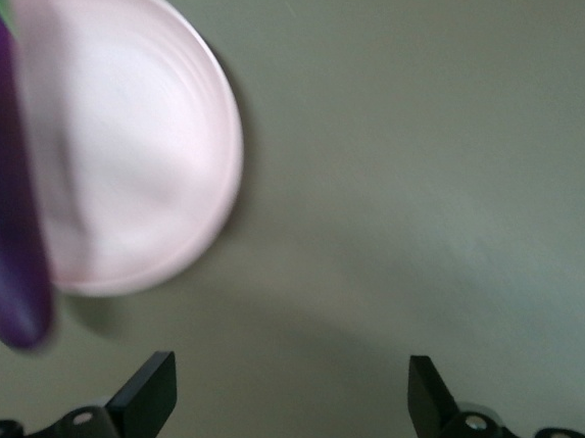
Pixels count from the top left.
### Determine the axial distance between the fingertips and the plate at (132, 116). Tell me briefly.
Roughly 4.3 in ahead of the tips.

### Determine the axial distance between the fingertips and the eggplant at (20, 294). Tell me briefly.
Roughly 2.5 in ahead of the tips.

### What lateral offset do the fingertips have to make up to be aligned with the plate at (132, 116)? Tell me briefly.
4.5 in left or so.

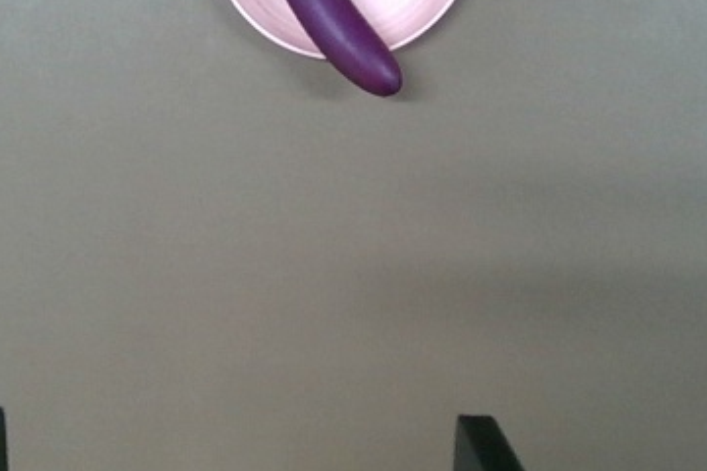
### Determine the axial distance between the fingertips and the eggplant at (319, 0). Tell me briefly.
Roughly 15.0 in ahead of the tips.

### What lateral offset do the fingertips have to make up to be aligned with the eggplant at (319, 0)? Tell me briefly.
1.5 in right or so.

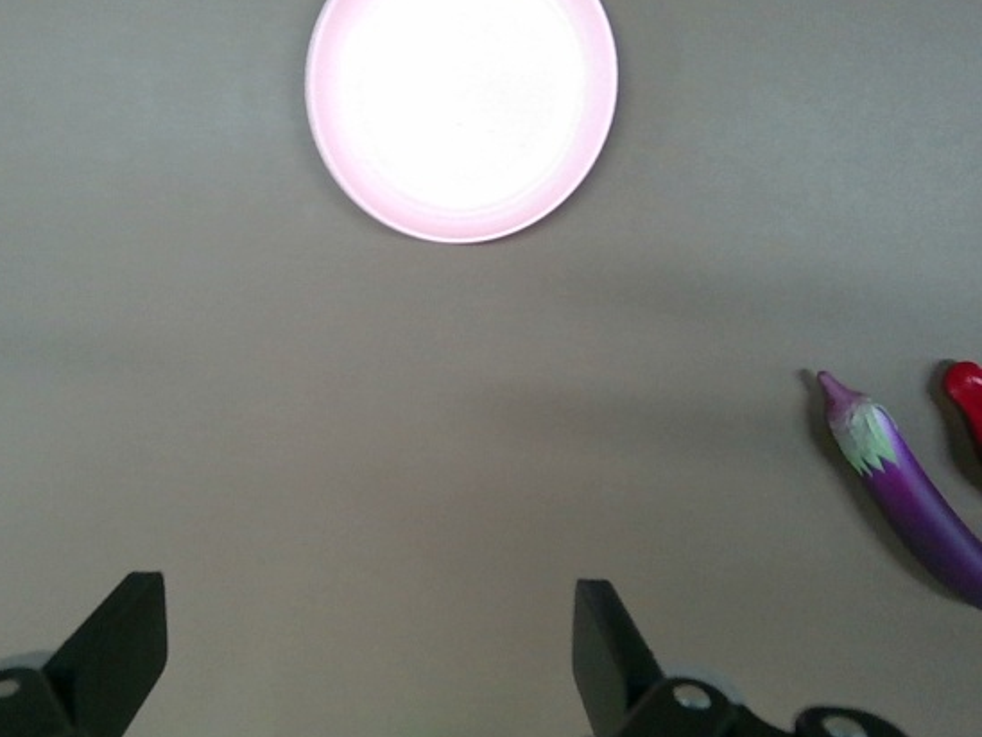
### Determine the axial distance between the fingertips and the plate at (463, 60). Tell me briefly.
Roughly 12.4 in ahead of the tips.

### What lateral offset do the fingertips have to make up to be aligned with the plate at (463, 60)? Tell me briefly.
1.7 in right or so.

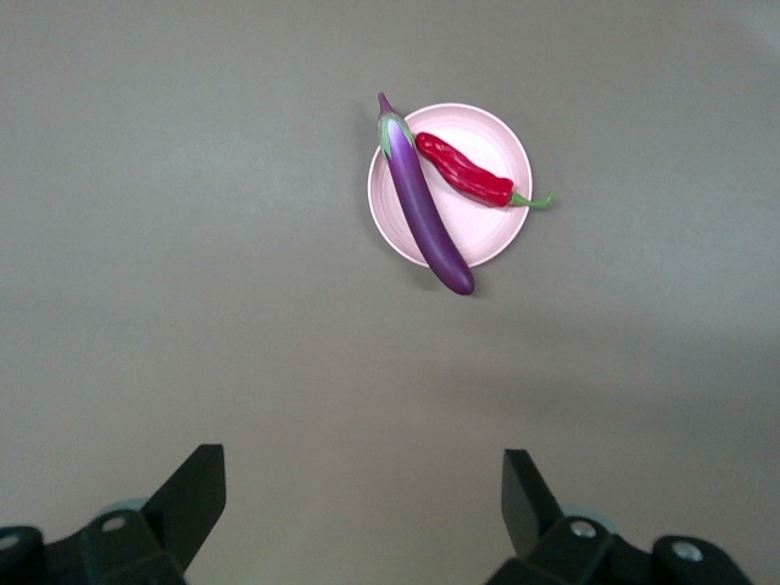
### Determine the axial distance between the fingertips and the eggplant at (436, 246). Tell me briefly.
Roughly 15.3 in ahead of the tips.

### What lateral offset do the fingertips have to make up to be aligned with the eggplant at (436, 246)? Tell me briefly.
2.3 in right or so.

